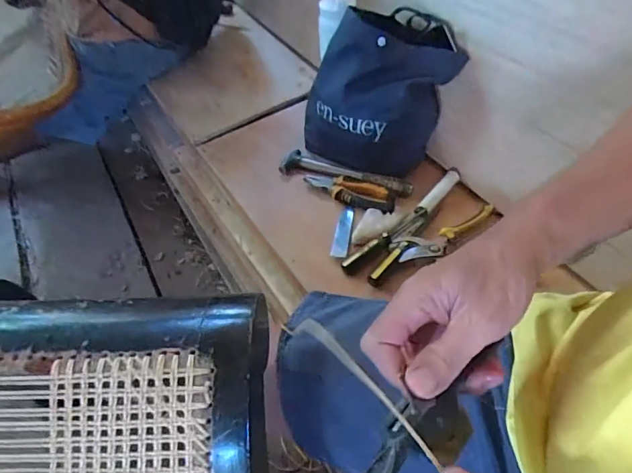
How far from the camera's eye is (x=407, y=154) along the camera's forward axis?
27.89 inches

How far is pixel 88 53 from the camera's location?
0.949 m

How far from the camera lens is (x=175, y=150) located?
95.2 centimetres

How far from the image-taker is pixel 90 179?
3.832 ft

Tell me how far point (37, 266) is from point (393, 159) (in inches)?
35.03

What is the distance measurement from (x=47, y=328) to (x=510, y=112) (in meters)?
0.630

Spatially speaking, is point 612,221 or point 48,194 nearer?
point 612,221

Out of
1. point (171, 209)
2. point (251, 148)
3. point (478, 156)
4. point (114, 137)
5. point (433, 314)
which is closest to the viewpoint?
point (433, 314)

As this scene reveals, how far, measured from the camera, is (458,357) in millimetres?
264

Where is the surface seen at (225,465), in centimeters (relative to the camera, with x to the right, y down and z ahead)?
(-7.3, 18.5, 34.6)

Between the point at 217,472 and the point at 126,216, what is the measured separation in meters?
0.919

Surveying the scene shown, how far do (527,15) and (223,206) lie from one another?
570mm

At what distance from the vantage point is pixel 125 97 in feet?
3.389

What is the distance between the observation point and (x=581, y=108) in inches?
20.54

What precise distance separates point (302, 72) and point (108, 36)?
17.21 inches

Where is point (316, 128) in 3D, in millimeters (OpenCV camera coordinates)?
(1, -188, 744)

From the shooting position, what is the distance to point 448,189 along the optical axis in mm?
690

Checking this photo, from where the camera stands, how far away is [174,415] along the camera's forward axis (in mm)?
351

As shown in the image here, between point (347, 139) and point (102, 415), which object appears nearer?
point (102, 415)

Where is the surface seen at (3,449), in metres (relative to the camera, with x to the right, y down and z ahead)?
(-0.259, 0.176, 0.355)

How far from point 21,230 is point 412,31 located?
106.8cm

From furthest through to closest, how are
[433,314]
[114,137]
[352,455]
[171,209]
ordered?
[114,137] > [171,209] > [352,455] > [433,314]

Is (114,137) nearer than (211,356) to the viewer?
No
